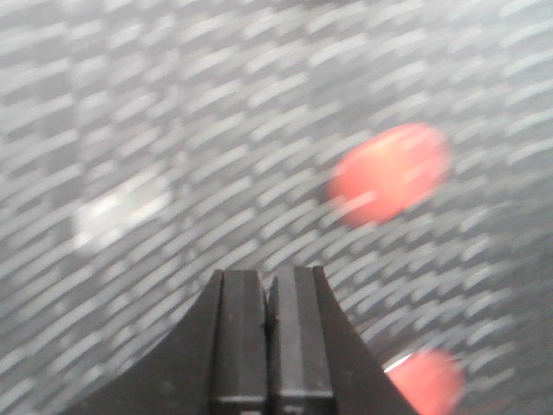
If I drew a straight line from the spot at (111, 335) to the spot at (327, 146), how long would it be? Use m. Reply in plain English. The spot at (327, 146) lies at a distance from the spot at (111, 335) of about 0.143 metres.
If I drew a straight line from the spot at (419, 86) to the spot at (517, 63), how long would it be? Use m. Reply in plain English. The spot at (517, 63) lies at a distance from the spot at (419, 86) of about 0.055 metres.
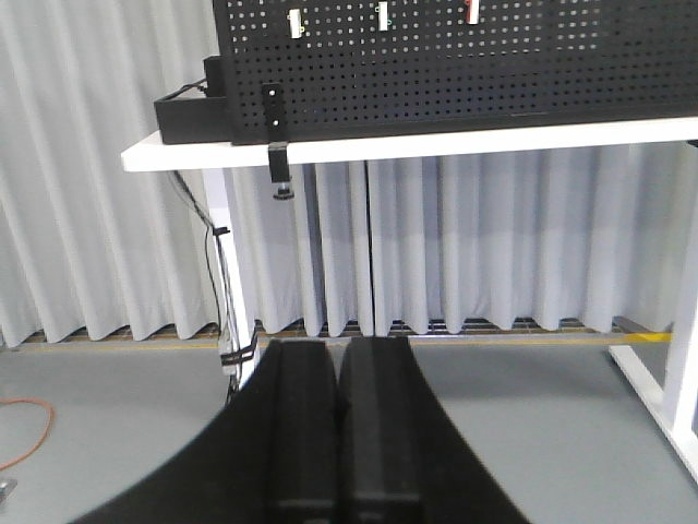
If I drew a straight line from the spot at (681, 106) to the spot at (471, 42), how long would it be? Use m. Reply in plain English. The spot at (471, 42) lies at a distance from the spot at (681, 106) of about 0.331 metres.
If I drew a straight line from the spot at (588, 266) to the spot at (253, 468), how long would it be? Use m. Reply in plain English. The spot at (253, 468) lies at a distance from the spot at (588, 266) of about 1.792 metres.
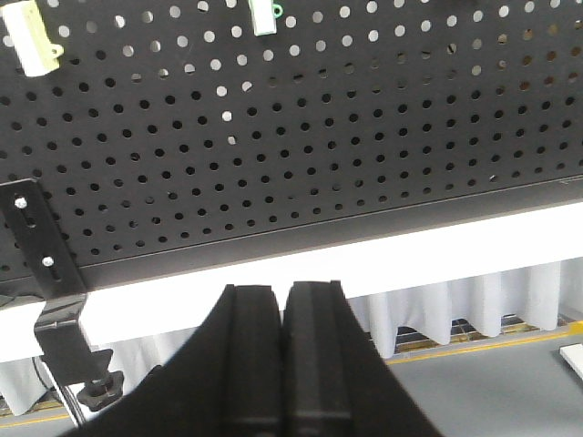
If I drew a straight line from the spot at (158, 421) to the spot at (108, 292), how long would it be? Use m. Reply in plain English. The spot at (108, 292) lies at a distance from the spot at (158, 421) of about 0.289 metres.
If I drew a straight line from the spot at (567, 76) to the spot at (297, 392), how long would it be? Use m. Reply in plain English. The spot at (297, 392) lies at a distance from the spot at (567, 76) of about 0.302 metres.
